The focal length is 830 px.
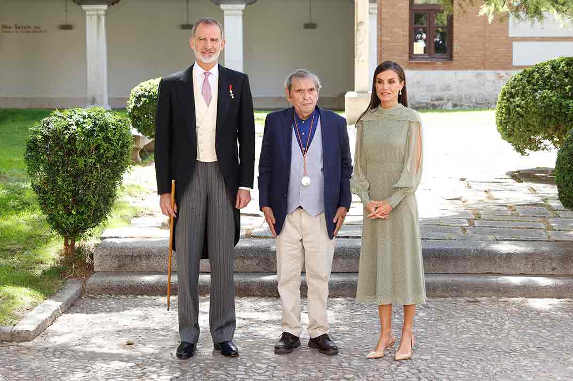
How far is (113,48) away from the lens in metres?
24.3

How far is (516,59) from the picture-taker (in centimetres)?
2323

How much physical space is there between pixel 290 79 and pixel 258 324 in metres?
1.69

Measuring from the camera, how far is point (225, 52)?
18.9 metres

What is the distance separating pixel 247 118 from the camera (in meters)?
4.70

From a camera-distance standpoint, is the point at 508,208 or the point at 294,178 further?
the point at 508,208

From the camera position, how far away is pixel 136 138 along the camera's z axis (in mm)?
11805

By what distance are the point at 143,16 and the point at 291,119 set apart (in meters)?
20.5

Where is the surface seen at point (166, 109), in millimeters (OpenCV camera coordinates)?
(-678, -457, 4660)

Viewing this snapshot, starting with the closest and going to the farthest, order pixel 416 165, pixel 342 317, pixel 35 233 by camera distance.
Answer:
1. pixel 416 165
2. pixel 342 317
3. pixel 35 233

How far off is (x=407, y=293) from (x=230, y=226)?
1066 mm

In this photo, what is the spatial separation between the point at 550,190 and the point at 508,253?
3.40 metres

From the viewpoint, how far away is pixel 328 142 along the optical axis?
4.64 metres

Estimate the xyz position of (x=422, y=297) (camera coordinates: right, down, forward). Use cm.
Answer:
(76, 60, 462)

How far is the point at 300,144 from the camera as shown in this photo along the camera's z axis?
15.3 ft

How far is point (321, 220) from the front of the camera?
4.67 m

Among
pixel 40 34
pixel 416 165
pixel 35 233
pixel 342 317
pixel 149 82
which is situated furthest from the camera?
pixel 40 34

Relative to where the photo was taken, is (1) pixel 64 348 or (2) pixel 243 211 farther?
(2) pixel 243 211

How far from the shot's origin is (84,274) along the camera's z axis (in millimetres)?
6391

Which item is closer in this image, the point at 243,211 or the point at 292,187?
the point at 292,187

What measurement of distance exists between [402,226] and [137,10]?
2092 centimetres

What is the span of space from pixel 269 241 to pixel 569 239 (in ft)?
7.95

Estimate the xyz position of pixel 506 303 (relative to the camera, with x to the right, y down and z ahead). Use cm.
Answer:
(154, 79, 579)
